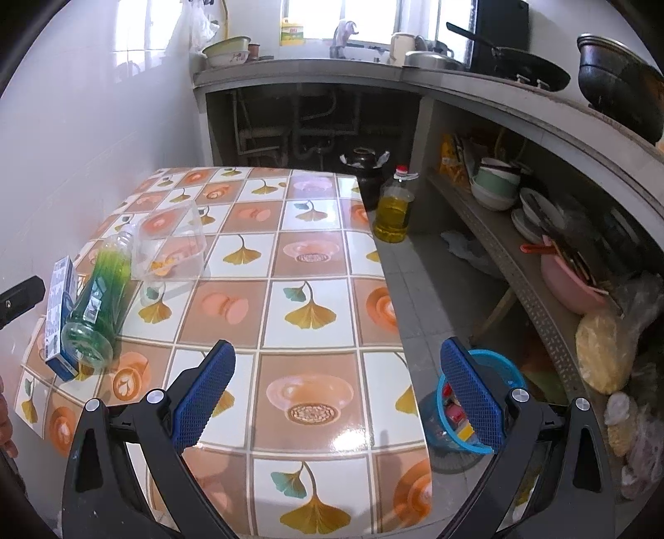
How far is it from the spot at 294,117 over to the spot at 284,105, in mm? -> Approx. 119 mm.
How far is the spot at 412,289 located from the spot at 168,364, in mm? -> Approx. 876 mm.
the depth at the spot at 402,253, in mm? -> Approx. 1105 mm.
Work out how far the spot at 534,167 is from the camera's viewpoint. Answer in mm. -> Approx. 827 mm.
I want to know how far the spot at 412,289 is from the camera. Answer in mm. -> Approx. 953 mm.
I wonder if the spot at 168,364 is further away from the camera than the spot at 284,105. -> No.
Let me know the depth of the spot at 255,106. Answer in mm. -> Approx. 1244 mm.
